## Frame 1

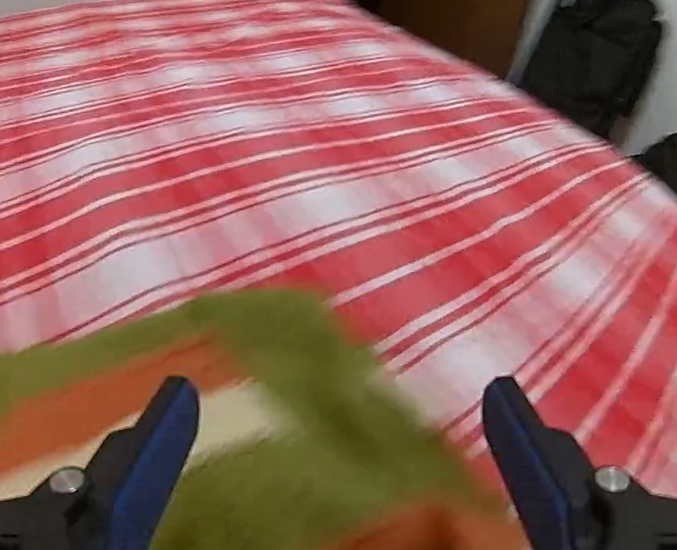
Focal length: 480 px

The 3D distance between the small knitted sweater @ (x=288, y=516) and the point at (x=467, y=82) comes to 71cm.
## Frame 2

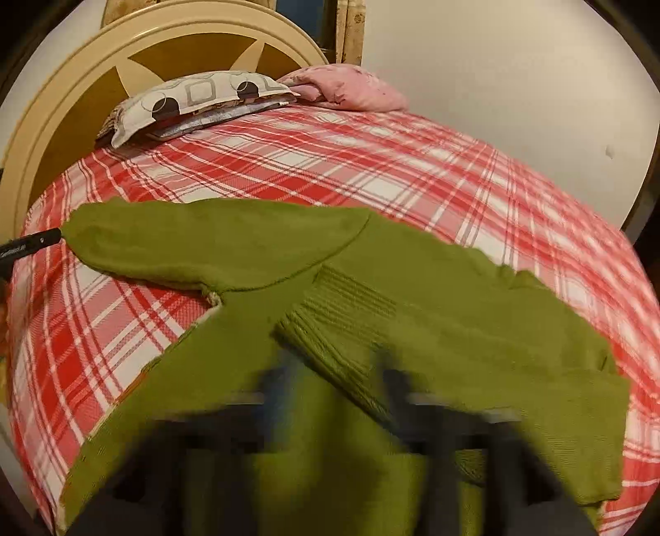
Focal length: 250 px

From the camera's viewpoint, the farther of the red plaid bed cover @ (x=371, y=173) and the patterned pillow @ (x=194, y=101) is the patterned pillow.
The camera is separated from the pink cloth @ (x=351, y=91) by 73cm.
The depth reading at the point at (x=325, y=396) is 13cm.
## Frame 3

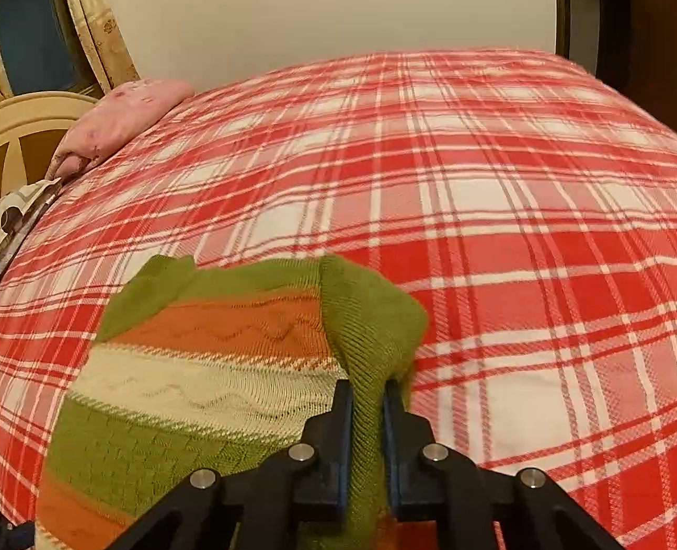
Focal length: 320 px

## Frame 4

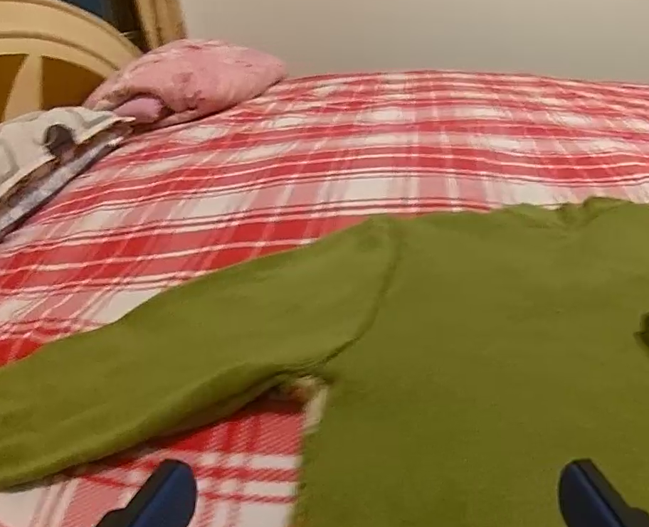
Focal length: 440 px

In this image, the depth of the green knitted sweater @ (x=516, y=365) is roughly 19cm.
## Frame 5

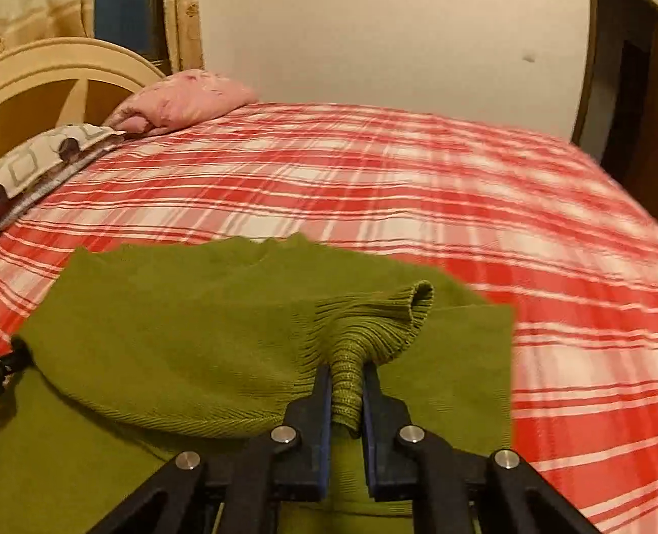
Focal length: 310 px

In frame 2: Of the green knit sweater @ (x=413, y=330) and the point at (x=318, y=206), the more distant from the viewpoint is the point at (x=318, y=206).
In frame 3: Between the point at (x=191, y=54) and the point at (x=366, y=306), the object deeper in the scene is the point at (x=191, y=54).
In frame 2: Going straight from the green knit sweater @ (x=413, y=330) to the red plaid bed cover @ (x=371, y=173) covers 27cm.
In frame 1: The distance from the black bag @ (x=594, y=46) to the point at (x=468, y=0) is 77cm.
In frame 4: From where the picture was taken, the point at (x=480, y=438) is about 16cm away.
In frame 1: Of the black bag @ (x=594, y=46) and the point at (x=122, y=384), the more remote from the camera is the black bag @ (x=594, y=46).
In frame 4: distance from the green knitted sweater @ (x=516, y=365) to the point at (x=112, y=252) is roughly 37cm
